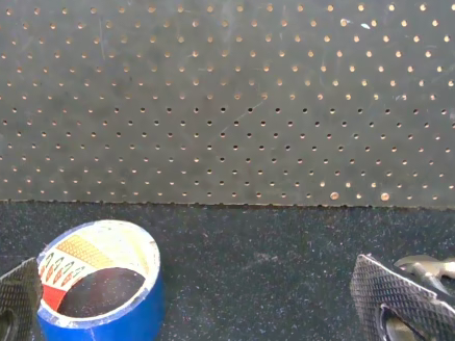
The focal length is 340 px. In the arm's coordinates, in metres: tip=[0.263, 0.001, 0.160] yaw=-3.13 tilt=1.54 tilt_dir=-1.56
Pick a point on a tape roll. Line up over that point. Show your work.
Tape roll: pixel (100, 278)
Going straight down, the gripper lands: below the image
Offset right in the image ≈ -0.085 m
Offset up in the image ≈ 0.123 m
Image right, in the arm's axes = (cos(yaw), sin(yaw)) = (cos(-3.13), sin(-3.13)) = (-1.000, -0.012)
Image up, in the arm's axes = (-sin(yaw), cos(yaw)) = (0.012, -1.000)
Move = offset right × image right + offset up × image up = -0.085 × (-1.000, -0.012) + 0.123 × (0.012, -1.000) = (0.086, -0.122) m
Goal = tip + move = (0.263, 0.001) + (0.086, -0.122) = (0.349, -0.121) m
Distance to move = √(0.086² + (-0.122)²) = 0.149 m
Lined up before the move (within 0.02 m)? 0.149 ≥ 0.02, so no
